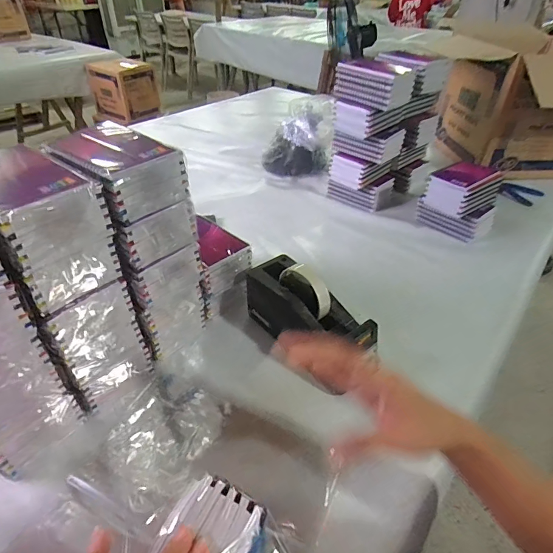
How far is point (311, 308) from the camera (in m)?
0.507
